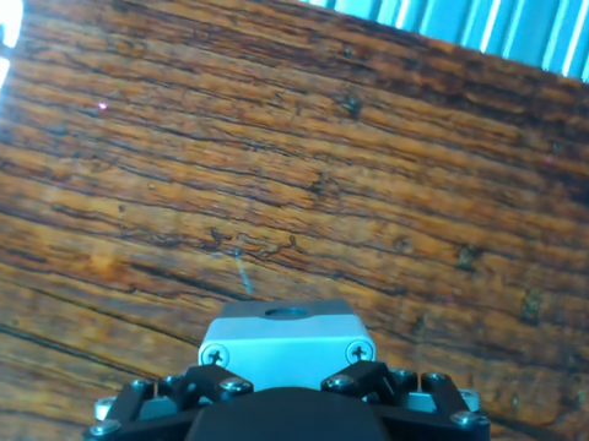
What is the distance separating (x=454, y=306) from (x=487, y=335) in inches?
1.66

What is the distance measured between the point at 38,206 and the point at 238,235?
0.18 metres

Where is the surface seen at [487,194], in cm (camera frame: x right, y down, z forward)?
(18.0, -2.5, 51.5)

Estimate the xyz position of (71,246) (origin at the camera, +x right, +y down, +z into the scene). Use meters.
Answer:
(-0.200, 0.024, 0.501)

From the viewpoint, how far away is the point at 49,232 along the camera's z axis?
49.9cm

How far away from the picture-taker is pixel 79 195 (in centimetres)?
49.7

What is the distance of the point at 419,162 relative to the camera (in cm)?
51.0

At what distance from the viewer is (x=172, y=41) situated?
19.33 inches

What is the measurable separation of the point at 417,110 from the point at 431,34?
0.07 m

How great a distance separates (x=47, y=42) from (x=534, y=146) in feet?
1.47

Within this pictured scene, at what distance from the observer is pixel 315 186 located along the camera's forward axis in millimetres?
507

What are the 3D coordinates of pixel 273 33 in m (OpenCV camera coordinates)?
(-0.019, -0.167, 0.495)

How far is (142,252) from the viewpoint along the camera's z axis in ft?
1.65

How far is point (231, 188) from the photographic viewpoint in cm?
50.3

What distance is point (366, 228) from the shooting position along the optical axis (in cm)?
51.2

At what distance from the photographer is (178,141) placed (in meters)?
0.50

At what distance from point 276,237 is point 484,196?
0.20 meters

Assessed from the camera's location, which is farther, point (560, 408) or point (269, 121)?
point (560, 408)

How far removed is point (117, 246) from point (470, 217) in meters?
0.33

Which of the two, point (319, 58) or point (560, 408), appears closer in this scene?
point (319, 58)
